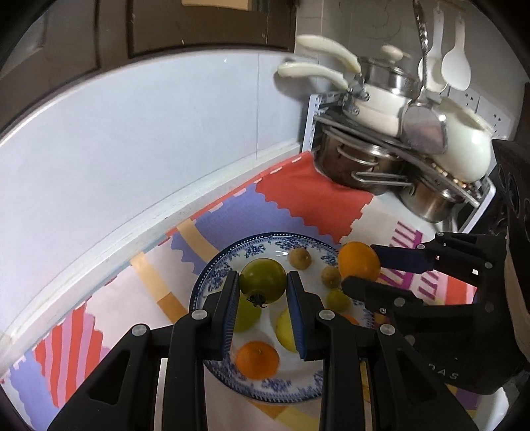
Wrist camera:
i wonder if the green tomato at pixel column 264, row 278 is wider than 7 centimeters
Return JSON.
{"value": false}

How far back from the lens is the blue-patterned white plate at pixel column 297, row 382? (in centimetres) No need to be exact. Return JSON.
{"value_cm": 16}

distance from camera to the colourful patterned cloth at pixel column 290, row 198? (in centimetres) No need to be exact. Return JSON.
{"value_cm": 36}

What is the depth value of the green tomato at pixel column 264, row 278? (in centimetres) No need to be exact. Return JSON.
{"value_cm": 11}

